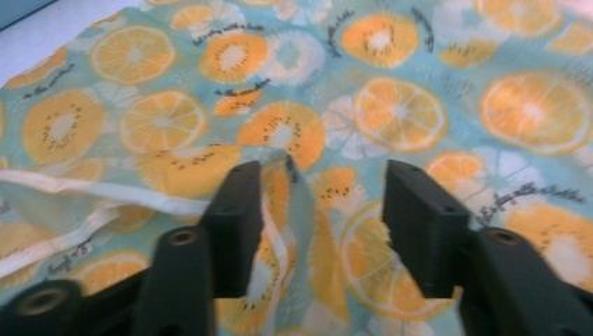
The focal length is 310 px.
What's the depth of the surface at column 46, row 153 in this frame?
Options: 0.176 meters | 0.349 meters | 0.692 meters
0.176 meters
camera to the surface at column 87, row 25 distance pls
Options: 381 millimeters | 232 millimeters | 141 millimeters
232 millimeters
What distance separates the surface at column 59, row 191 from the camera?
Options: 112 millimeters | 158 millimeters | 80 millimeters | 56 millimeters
158 millimeters
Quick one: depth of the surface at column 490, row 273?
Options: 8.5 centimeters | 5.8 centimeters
5.8 centimeters
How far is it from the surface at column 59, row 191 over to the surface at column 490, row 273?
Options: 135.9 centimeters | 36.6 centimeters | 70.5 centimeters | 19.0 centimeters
19.0 centimeters
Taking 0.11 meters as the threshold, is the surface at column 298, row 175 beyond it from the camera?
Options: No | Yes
Yes
